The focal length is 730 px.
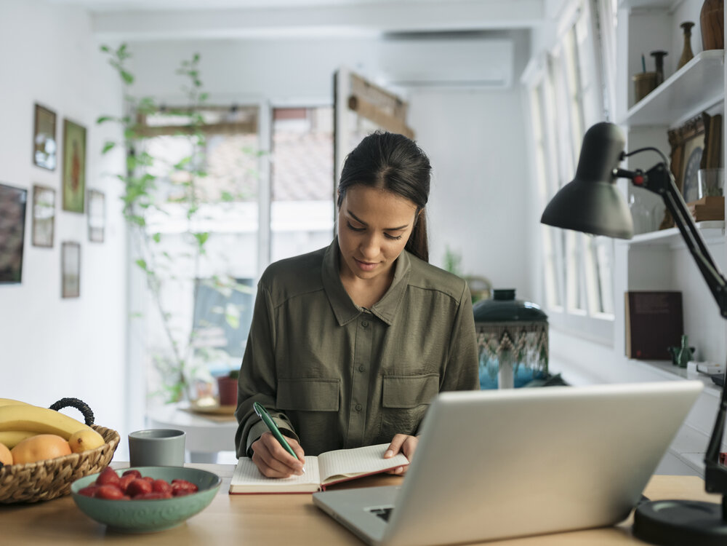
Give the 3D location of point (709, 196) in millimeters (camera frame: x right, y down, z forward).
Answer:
(838, -184, 1771)

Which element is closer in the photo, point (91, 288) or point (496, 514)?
point (496, 514)

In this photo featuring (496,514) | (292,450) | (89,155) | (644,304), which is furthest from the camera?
(89,155)

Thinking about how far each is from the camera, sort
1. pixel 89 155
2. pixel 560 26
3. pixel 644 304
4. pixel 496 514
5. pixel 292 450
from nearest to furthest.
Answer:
1. pixel 496 514
2. pixel 292 450
3. pixel 644 304
4. pixel 560 26
5. pixel 89 155

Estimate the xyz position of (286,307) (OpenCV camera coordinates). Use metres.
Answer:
(-0.16, 0.07, 1.55)

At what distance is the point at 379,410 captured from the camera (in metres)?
1.51

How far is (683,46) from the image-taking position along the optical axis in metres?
2.30

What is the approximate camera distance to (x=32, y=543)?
871 millimetres

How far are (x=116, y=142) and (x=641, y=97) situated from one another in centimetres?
369

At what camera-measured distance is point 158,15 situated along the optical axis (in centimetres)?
448

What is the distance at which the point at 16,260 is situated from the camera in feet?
11.6

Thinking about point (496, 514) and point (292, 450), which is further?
point (292, 450)

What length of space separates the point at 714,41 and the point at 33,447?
5.59 ft

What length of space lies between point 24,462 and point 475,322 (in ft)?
5.07

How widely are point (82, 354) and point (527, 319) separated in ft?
10.2

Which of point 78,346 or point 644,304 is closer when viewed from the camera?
point 644,304

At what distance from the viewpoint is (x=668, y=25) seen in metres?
2.40

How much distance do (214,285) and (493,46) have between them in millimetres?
2438

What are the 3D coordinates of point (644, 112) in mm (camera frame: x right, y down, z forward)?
(883, -504, 2298)

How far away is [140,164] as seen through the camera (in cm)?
477

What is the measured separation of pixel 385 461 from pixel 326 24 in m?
3.74

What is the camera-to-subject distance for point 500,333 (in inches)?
90.0

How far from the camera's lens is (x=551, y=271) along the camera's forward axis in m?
4.46
